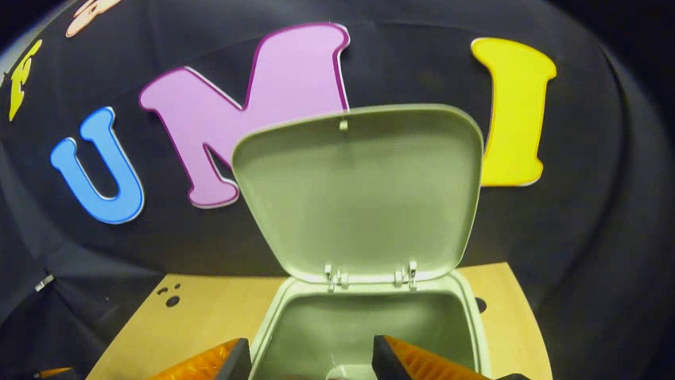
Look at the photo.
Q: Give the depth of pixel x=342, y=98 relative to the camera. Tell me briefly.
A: Approximately 33.6 centimetres.
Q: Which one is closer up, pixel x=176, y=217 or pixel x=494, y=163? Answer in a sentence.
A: That's pixel x=494, y=163.
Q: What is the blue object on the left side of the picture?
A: A letter U
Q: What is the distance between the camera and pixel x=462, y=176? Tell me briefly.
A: Roughly 18.1 centimetres.
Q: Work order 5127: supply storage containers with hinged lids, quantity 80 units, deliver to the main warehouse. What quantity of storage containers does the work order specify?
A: 80 units
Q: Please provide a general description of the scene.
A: A pale green container with its hinged lid raised stands on a light wooden surface in front of a black cloth backdrop. Large colourful letters in blue, purple and yellow are attached to the backdrop. Two gripper fingers with orange parts are visible at the bottom edge of the picture.
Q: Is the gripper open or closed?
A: Open
